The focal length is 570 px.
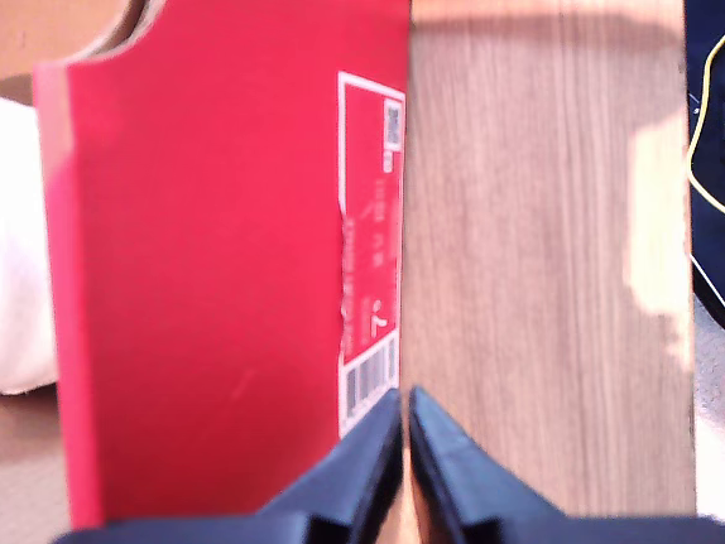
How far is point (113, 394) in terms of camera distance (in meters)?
0.079

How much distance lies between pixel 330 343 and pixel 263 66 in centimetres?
6.2

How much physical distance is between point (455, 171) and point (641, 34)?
59 mm

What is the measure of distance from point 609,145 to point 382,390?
0.092 metres

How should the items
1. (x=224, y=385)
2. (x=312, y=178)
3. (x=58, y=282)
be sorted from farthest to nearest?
1. (x=312, y=178)
2. (x=224, y=385)
3. (x=58, y=282)

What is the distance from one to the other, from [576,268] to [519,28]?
0.069 meters

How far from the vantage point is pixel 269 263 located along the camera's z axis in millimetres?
107

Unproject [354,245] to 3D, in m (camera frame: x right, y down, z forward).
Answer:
(-0.002, -0.006, 0.140)

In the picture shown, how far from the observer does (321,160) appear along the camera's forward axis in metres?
0.122

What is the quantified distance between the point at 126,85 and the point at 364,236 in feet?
0.251

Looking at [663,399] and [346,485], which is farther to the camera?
[663,399]

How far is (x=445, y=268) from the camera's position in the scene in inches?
6.89

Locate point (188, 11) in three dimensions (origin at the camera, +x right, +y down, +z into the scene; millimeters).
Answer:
(-25, -38, 85)

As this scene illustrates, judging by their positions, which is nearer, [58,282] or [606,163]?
[58,282]

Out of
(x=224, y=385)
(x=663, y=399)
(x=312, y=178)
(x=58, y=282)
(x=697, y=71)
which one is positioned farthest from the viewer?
(x=697, y=71)

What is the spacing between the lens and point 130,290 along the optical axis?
80 millimetres

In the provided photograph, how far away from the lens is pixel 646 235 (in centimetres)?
15.0

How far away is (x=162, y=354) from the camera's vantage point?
0.281 feet

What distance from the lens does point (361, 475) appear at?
0.090 m

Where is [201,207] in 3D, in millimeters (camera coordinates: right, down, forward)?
(-25, -10, 91)

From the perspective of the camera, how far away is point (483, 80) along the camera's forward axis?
16.4 cm

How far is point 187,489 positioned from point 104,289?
1.44 inches

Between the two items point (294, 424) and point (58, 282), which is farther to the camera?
point (294, 424)
